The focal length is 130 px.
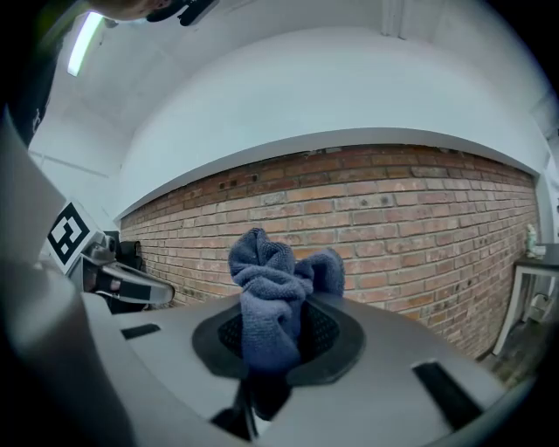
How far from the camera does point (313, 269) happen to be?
0.311ft

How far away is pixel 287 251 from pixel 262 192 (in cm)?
52.1

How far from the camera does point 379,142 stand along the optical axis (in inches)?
16.07

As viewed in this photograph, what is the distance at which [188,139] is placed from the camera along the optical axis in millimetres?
614

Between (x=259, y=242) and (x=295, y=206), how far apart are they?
446mm

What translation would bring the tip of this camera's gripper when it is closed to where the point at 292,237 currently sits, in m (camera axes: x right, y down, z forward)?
(0.047, 0.002, 0.412)

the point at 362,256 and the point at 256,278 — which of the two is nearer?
the point at 256,278

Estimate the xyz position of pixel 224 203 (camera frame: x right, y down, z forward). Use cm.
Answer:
(-29.0, -9.9, 63.5)

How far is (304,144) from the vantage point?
45.7cm

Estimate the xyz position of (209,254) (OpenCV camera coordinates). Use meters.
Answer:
(-0.380, 0.163, 0.629)

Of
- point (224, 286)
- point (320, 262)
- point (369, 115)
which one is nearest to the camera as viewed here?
point (320, 262)

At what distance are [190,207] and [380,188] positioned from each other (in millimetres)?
988

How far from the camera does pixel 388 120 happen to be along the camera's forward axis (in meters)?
0.322

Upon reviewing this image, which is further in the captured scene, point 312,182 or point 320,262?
point 312,182

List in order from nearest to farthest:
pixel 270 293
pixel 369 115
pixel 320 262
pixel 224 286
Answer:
1. pixel 270 293
2. pixel 320 262
3. pixel 369 115
4. pixel 224 286

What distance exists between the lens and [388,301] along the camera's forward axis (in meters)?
0.382

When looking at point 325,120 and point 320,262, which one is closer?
point 320,262

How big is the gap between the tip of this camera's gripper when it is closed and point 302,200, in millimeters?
452

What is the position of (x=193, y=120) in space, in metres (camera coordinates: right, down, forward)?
(-0.585, -0.684, 0.641)

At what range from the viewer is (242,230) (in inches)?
23.11

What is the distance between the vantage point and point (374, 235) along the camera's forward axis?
1.418 ft

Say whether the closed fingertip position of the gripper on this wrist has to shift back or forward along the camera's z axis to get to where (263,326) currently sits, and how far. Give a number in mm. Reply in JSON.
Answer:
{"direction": "back", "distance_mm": 46}

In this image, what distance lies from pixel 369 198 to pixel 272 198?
394 mm

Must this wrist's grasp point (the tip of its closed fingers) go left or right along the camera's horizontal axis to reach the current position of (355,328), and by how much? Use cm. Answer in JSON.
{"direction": "right", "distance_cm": 4.1}

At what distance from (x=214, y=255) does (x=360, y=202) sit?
2.311ft

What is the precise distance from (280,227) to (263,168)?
0.968ft

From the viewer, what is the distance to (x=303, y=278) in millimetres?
90
